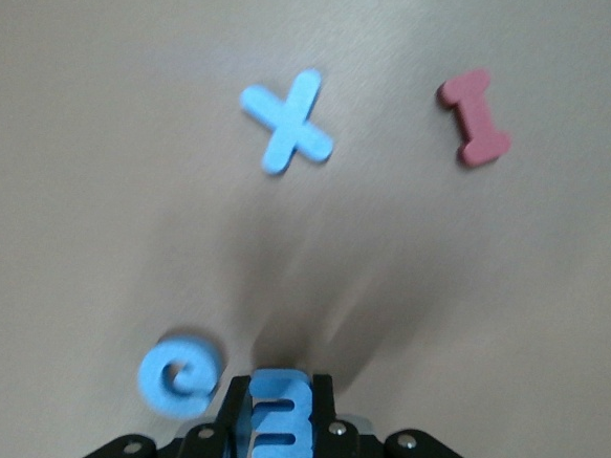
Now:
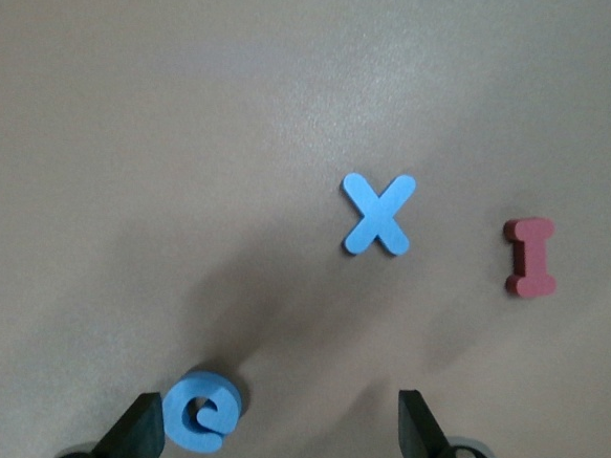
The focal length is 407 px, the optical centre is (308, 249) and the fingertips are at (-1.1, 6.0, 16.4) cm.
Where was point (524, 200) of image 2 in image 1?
[452, 57]
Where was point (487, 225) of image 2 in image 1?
[418, 98]
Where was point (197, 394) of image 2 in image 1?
[166, 359]
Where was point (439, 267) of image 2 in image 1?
[377, 160]
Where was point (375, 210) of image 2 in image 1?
[285, 117]
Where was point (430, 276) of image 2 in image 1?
[368, 173]
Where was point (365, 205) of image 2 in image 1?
[273, 116]
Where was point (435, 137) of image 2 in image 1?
[328, 19]
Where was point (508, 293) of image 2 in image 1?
[462, 167]
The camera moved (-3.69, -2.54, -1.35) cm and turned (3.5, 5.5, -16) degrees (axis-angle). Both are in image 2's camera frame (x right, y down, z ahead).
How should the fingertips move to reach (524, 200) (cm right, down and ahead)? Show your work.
In image 1: (452, 57)
Lens distortion: small
Corrected for the turn = (452, 57) rotated by (-3.5, -5.5, 16) degrees = (448, 131)
Parallax in x = 448 - 524 = -76 px
Pixels from centre = 448 - 308 = 140 px
Depth = (focal length · move right - pixels from centre · move ahead) / parallax = (407 · (-3.69) - 140 · (-1.35)) / (-76) = (-1501.83 - (-189)) / (-76) = -1312.83 / (-76) = 17.3 cm
Right of the camera = (x - centre x) · depth / focal length = (524 - 308) · 17.3 / 407 = 9.2 cm
Down from the camera = (y - centre y) · depth / focal length = (200 - 249) · 17.3 / 407 = -2.1 cm
Offset = (right, down, depth) - fingertips = (9.2, -2.1, 17.3) - (-1.1, 6.0, 16.4) = (10.3, -8.1, 0.9) cm
If I closed now, would that point be between the fingertips? no
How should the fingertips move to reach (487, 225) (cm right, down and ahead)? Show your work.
In image 1: (418, 98)
Lens distortion: small
Corrected for the turn = (418, 98) rotated by (-3.5, -5.5, 16) degrees = (408, 158)
Parallax in x = 408 - 487 = -79 px
Pixels from centre = 408 - 308 = 100 px
Depth = (focal length · move right - pixels from centre · move ahead) / parallax = (407 · (-3.69) - 100 · (-1.35)) / (-79) = (-1501.83 - (-135)) / (-79) = -1366.83 / (-79) = 17.3 cm
Right of the camera = (x - centre x) · depth / focal length = (487 - 308) · 17.3 / 407 = 7.6 cm
Down from the camera = (y - centre y) · depth / focal length = (225 - 249) · 17.3 / 407 = -1.0 cm
Offset = (right, down, depth) - fingertips = (7.6, -1.0, 17.3) - (-1.1, 6.0, 16.4) = (8.7, -7.0, 0.9) cm
If I closed now, would that point be between the fingertips? no
